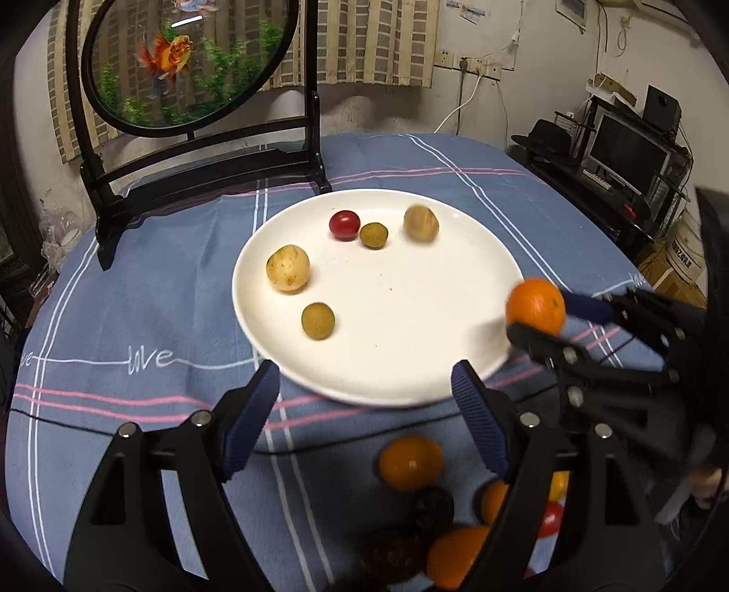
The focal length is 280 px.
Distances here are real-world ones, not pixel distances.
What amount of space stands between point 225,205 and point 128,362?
24.8 cm

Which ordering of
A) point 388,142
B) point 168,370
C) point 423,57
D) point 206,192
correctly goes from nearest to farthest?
point 168,370 → point 206,192 → point 388,142 → point 423,57

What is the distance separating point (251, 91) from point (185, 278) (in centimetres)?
24.3

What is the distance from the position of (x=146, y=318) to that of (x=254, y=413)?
20.6 cm

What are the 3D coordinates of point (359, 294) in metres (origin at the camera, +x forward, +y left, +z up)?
(0.243, 0.004, -0.005)

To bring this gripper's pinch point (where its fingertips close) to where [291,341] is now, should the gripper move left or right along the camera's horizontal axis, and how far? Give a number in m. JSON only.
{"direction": "left", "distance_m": 0.053}

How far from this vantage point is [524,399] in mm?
178

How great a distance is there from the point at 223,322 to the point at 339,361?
10.8cm

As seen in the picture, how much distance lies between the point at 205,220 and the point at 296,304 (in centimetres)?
20.4

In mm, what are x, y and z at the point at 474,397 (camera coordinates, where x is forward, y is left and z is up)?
(90, -40, -39)

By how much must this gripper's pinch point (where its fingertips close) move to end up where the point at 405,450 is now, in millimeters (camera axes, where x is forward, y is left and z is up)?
(6, -23, -55)

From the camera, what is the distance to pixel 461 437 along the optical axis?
16.0cm

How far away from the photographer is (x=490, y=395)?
0.281ft

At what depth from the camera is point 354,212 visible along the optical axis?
11.12 inches

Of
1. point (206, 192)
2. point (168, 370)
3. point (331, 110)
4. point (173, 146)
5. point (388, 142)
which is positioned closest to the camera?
point (168, 370)

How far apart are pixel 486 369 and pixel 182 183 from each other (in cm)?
42.3

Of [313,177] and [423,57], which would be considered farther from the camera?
[423,57]

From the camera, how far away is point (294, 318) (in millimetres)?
220

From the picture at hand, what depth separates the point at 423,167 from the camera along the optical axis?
0.417 metres

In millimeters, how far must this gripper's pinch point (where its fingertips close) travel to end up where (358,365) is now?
67

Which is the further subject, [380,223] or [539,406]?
[380,223]

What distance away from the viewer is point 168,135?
0.259 m

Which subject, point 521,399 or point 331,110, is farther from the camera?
point 331,110

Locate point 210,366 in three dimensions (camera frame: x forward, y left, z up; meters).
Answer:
(0.190, 0.121, -0.061)

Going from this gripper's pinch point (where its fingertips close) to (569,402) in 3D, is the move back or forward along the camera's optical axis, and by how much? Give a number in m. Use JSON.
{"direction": "back", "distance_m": 0.045}

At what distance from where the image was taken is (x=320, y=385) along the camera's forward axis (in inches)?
6.06

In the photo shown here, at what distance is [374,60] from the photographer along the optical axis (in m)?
0.633
